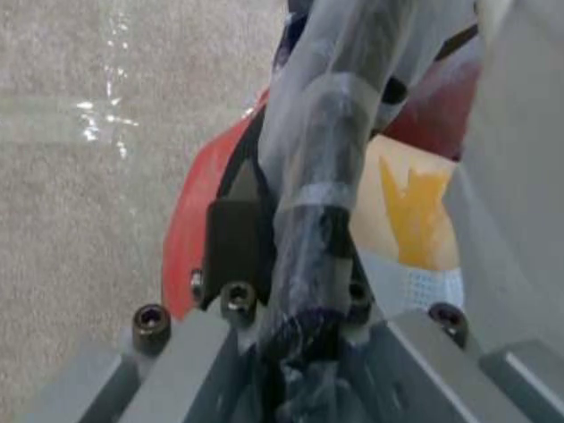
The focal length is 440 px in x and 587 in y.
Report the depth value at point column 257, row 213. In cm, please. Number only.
11.8

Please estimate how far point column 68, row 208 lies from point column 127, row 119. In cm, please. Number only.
10.6

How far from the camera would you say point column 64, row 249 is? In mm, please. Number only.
401

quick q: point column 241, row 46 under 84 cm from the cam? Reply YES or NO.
YES

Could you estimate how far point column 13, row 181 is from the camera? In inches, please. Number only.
15.4

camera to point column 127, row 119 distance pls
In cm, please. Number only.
47.5

